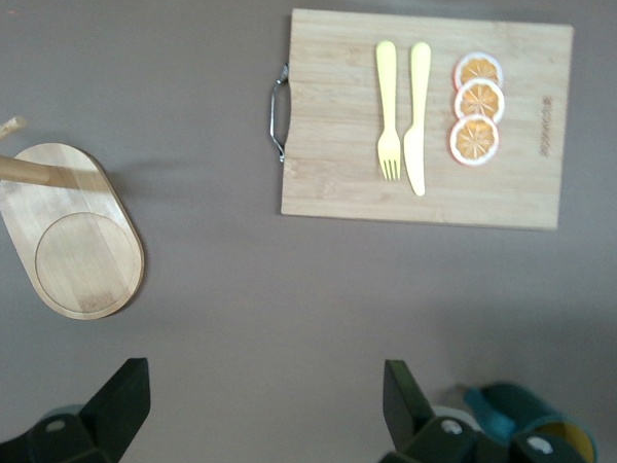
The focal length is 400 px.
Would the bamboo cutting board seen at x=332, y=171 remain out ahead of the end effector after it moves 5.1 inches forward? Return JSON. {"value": true}
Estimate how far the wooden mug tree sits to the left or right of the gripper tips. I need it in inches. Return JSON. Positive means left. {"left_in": 10.0}
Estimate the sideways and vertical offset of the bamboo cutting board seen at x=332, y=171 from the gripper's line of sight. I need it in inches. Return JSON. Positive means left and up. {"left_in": -2.3, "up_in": 4.2}
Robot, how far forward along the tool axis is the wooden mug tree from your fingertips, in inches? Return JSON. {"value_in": 12.3}
